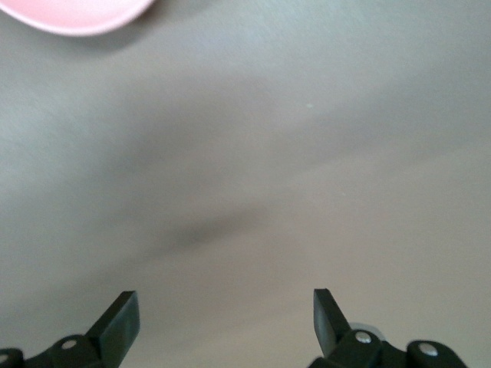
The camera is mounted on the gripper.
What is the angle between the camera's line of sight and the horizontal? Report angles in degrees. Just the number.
67

